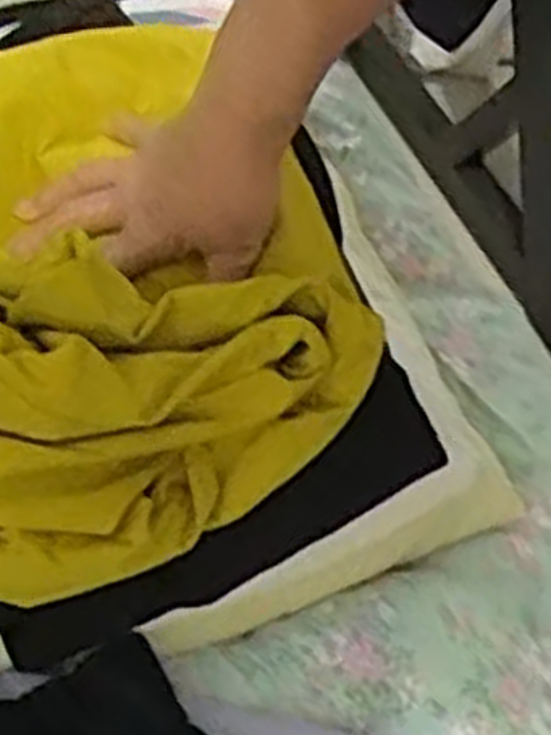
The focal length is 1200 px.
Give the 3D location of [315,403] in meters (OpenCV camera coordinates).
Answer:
(0.017, 0.015, 0.506)

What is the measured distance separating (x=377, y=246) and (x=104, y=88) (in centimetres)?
18.8

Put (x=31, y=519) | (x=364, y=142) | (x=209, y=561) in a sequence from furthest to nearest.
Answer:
(x=364, y=142), (x=209, y=561), (x=31, y=519)

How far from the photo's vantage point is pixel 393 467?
21.21 inches

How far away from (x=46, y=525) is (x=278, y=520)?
108 millimetres

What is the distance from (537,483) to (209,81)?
27.7cm

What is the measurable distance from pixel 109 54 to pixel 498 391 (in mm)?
280

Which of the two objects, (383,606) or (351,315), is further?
(383,606)

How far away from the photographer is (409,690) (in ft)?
1.84

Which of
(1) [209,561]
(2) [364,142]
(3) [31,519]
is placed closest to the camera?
(3) [31,519]

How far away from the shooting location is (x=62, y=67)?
624mm

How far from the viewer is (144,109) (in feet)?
2.01

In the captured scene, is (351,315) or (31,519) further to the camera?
(351,315)

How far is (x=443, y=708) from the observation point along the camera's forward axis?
21.80 inches

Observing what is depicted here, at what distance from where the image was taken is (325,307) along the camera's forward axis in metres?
0.51

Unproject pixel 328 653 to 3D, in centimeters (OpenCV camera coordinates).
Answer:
(2.5, 13.3, 56.3)

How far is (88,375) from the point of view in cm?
44.8

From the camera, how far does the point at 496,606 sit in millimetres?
570

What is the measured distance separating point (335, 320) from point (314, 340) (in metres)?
0.02

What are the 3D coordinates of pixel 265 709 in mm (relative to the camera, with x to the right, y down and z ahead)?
(-5, 156, 547)

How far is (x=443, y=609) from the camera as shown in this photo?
582 millimetres

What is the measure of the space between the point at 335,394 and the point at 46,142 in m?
0.21
